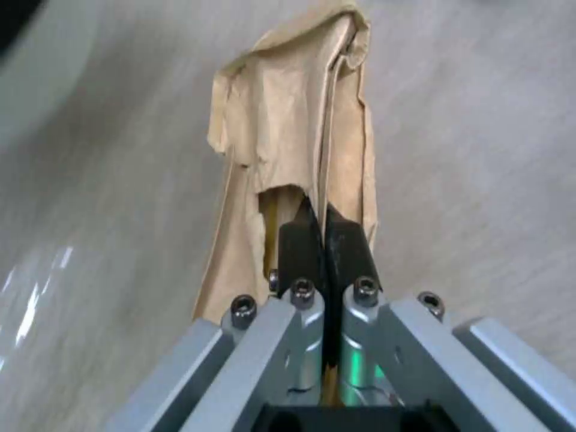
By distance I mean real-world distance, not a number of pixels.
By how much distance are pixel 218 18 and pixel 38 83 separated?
208 millimetres

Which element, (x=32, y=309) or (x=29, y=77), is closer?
(x=32, y=309)

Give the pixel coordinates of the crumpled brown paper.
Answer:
(294, 144)

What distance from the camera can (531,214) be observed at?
0.315 meters

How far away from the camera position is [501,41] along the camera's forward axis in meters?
0.392

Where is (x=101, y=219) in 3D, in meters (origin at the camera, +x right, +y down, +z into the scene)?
(-0.180, 0.003, 0.279)

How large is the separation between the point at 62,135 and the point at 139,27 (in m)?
0.133

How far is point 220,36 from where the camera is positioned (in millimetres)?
359

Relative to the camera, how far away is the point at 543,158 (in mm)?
339

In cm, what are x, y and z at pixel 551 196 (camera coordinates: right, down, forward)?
(29.4, -1.6, 32.4)

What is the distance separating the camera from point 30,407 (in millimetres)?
230

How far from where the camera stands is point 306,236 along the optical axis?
0.401 feet

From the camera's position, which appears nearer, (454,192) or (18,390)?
(18,390)

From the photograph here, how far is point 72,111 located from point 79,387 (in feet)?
0.700

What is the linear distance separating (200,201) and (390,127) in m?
0.220

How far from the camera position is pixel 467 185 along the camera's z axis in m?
0.320

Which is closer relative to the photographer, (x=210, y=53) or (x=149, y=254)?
(x=149, y=254)

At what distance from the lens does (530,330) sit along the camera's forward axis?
0.908ft
